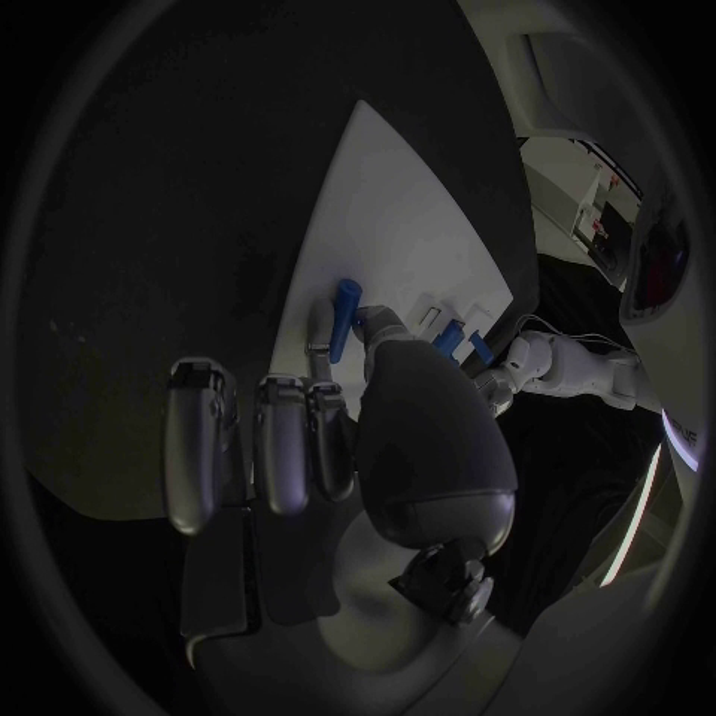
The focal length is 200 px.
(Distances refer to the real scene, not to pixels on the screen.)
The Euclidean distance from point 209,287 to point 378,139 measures ten centimetres.
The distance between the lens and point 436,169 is ten centimetres.
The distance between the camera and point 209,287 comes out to nine centimetres.
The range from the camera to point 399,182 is ten centimetres.
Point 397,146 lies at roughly eight centimetres from the camera.
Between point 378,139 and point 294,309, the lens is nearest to point 378,139.
